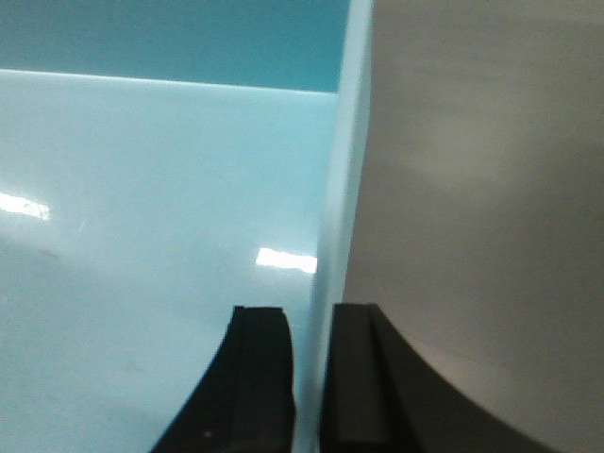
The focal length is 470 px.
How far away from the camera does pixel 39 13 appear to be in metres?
0.190

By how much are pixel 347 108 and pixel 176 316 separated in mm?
141

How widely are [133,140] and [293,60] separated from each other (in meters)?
0.085

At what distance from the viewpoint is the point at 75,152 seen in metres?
0.219

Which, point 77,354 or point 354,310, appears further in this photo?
point 77,354

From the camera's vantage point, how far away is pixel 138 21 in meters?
0.184

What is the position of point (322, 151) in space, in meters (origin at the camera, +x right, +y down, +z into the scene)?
(0.009, -0.027, 0.210)

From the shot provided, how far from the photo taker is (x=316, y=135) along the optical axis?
0.211 m

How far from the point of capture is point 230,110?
0.712ft

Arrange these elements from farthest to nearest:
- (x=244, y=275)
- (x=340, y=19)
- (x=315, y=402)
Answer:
(x=244, y=275) > (x=340, y=19) > (x=315, y=402)

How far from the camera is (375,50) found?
41.0cm

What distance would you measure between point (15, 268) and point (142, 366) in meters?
0.078

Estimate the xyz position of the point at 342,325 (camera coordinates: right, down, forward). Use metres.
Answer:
(0.009, 0.025, 0.101)

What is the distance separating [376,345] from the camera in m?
0.094

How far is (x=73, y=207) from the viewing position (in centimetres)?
21.8

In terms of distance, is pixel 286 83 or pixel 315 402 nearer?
pixel 315 402

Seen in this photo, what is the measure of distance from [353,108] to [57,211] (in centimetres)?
16.7

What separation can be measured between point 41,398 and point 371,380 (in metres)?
0.185

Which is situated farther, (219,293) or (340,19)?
(219,293)

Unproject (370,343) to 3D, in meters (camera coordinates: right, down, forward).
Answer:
(0.014, 0.027, 0.096)

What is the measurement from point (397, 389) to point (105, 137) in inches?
7.48

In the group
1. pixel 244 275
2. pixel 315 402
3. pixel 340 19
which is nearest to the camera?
pixel 315 402

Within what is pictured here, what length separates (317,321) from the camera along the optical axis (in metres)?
0.145
